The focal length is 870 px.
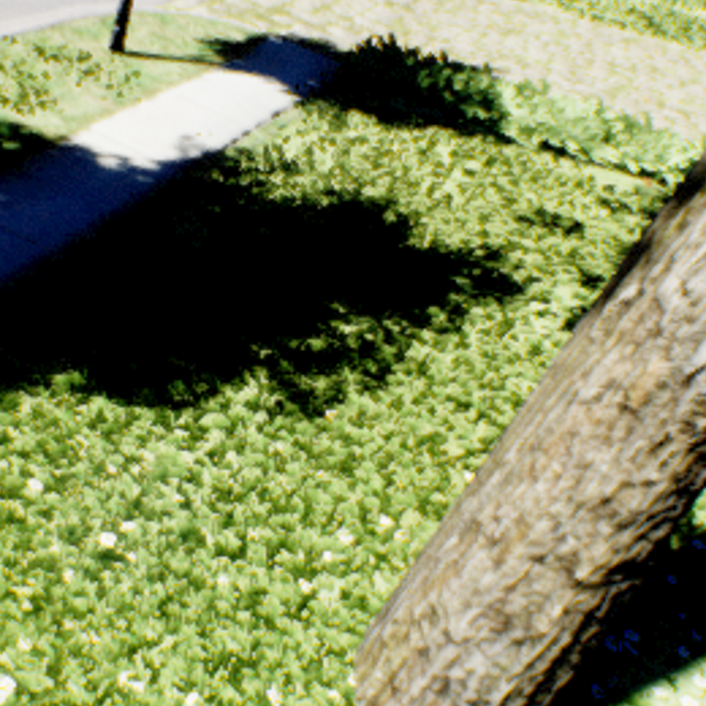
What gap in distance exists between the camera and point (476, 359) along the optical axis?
23.5 ft

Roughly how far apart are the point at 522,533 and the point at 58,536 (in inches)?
99.3

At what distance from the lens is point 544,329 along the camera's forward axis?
7905 mm

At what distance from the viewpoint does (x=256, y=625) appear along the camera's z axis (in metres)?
4.52

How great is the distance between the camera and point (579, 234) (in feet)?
31.6

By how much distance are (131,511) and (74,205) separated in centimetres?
357

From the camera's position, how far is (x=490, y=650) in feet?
12.2

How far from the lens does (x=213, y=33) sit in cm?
1230

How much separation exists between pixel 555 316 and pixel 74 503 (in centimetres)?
485

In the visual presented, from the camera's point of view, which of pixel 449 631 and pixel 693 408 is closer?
pixel 693 408

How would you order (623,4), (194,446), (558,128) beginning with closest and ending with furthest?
(194,446) → (558,128) → (623,4)

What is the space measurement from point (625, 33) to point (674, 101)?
5.47 meters

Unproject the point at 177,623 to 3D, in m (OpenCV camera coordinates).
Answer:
(-0.90, 1.35, 4.34)

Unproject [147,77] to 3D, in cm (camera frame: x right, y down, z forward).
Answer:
(-253, -338, 1022)

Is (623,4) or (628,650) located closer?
(628,650)

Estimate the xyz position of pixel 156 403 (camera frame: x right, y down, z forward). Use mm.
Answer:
(-1341, 330, 5716)

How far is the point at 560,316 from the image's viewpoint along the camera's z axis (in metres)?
8.19

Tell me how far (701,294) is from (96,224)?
562 centimetres

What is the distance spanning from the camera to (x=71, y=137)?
8378 mm

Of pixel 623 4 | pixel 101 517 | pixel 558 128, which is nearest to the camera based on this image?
pixel 101 517

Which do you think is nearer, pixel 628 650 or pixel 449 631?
pixel 449 631

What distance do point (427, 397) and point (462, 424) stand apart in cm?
36

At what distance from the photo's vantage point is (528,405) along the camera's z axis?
3592mm
